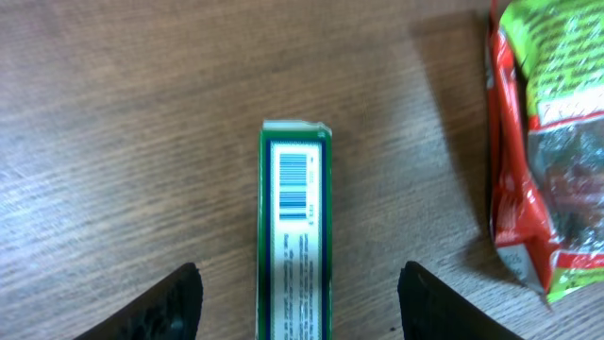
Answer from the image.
- How far in front of the end effector tip, along its axis, is the packet at pixel (545,37)?
- That'd be 0.081 m.
- How far in front of the end effector tip, along its axis, is the white printed label at pixel (296,157)?
- That'd be 0.026 m.
- For pointing straight at the packet at pixel (545,37), is the needed shift up or down in the camera frame?
- Should be up.
- Need to know: does aligning with the packet at pixel (545,37) require a leftward move of the jaws? Answer yes or no.
- No
- How far does the white printed label at pixel (296,157) sit to either side of the jaws?
- For the white printed label at pixel (296,157): 0.001 m to the left.
